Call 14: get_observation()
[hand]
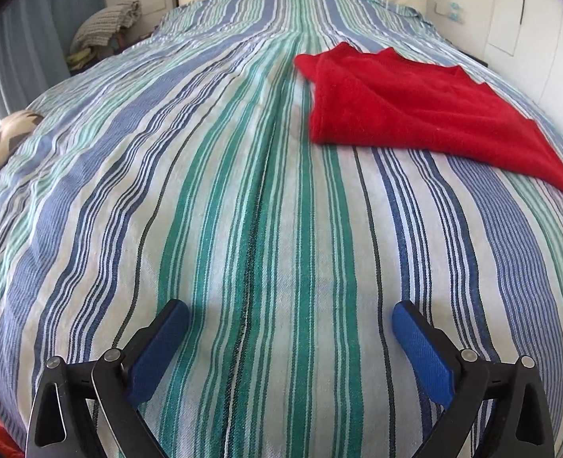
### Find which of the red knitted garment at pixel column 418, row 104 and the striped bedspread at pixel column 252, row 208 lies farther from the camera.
the red knitted garment

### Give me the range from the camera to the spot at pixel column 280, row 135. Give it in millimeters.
approximately 164 mm

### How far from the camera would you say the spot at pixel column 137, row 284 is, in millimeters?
approximately 98 mm

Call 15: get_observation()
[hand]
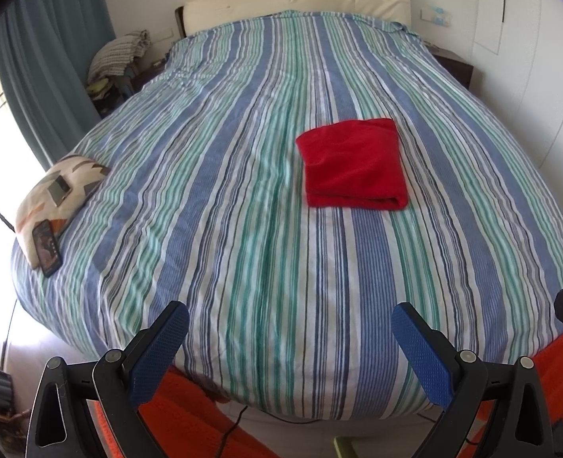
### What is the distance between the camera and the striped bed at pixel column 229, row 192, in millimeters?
approximately 464 mm

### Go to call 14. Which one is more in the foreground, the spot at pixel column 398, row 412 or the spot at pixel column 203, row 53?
the spot at pixel column 398, row 412

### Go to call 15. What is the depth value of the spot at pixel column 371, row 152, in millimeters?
approximately 425 mm

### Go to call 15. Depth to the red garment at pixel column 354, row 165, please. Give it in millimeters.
approximately 416 mm

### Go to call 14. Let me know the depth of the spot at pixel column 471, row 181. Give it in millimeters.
approximately 134 mm

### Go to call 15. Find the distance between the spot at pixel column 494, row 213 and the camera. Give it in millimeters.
approximately 358 mm

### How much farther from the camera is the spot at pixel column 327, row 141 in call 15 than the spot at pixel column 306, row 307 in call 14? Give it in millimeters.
389 mm

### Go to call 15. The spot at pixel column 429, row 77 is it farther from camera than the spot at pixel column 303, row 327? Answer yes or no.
yes

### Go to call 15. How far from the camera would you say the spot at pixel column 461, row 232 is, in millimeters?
approximately 346 mm

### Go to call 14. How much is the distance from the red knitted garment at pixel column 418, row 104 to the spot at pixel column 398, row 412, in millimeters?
approximately 220 mm

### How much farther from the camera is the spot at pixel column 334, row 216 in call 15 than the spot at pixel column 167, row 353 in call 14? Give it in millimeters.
329 mm

